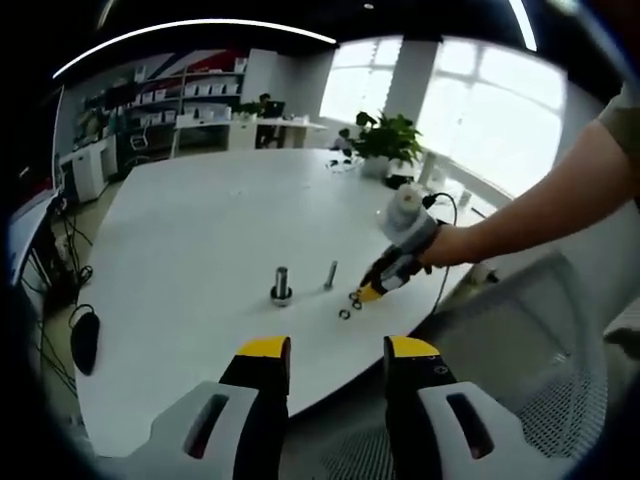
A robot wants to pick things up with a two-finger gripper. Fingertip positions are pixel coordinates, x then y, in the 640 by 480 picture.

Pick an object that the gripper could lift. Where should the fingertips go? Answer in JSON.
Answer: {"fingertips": [[269, 285], [292, 285]]}

